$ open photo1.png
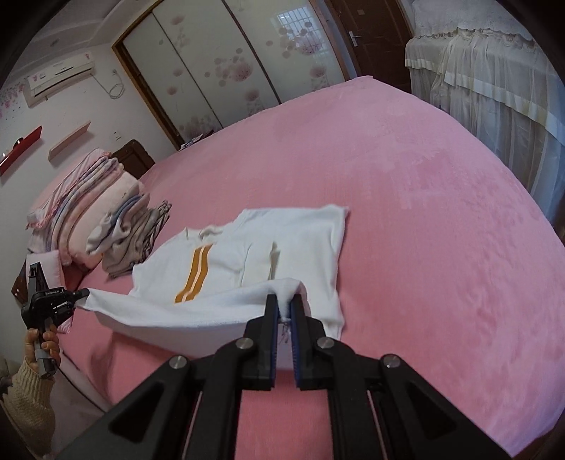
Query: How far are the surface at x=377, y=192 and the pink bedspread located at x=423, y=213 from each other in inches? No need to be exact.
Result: 3 inches.
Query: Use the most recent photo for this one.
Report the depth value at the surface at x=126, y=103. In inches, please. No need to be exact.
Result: 60 inches.
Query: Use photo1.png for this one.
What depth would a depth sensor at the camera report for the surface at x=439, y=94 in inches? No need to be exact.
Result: 31 inches.
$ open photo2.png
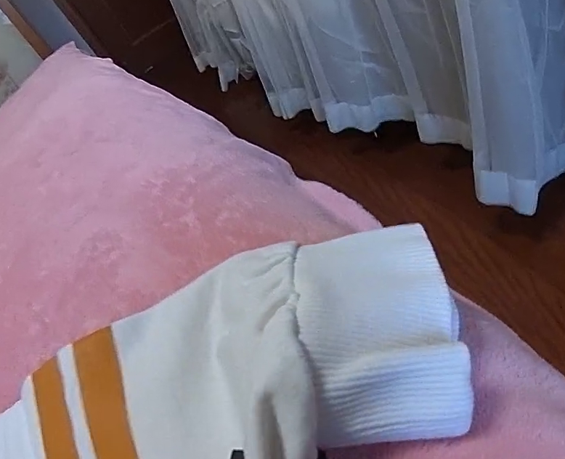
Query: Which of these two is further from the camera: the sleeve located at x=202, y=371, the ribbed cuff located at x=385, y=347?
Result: The sleeve.
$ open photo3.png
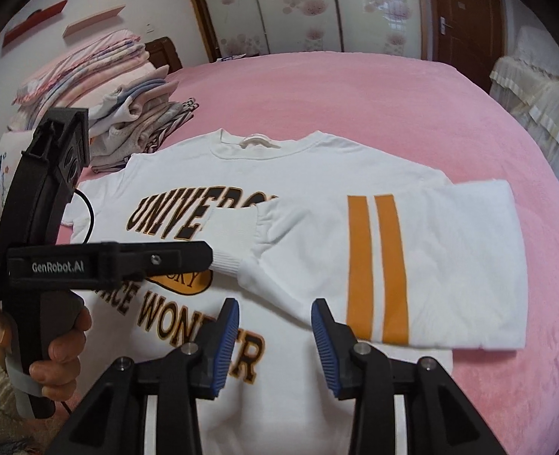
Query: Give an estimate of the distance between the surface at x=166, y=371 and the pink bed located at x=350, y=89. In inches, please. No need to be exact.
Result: 24 inches.
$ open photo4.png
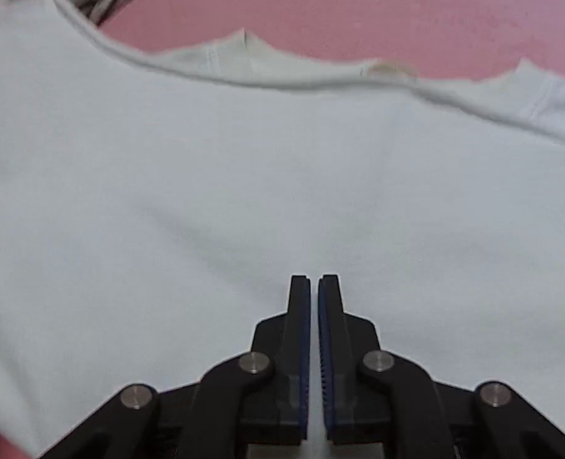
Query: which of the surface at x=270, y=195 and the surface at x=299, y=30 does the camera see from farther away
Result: The surface at x=299, y=30.
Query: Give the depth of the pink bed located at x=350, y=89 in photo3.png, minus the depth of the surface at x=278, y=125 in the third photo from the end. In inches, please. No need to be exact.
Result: -32 inches.
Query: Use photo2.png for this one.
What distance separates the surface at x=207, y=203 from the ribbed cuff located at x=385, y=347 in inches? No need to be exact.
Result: 6 inches.
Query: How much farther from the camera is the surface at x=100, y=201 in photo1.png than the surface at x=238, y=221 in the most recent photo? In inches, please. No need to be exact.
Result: 27 inches.
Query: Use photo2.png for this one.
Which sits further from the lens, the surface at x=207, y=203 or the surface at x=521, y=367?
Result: The surface at x=207, y=203.
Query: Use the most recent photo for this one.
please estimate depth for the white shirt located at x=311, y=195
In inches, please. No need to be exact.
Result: 6 inches.
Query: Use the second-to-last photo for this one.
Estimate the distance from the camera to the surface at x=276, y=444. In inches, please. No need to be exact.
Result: 4 inches.
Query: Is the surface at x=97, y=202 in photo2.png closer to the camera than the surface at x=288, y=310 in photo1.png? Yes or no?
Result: No.
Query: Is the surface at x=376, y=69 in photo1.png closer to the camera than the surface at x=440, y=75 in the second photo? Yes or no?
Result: No.
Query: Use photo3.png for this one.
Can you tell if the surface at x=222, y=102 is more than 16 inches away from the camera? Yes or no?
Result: Yes.
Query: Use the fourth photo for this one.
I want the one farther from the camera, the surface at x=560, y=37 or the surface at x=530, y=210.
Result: The surface at x=560, y=37.
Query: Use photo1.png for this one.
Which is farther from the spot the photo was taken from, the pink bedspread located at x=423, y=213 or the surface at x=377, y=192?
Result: The surface at x=377, y=192.
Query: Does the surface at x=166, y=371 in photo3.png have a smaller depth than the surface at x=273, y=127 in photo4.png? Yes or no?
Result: Yes.
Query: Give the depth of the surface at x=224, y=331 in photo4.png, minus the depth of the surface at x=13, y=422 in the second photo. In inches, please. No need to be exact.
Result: -2 inches.
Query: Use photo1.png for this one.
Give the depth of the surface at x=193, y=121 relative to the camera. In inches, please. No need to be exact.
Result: 80 inches.
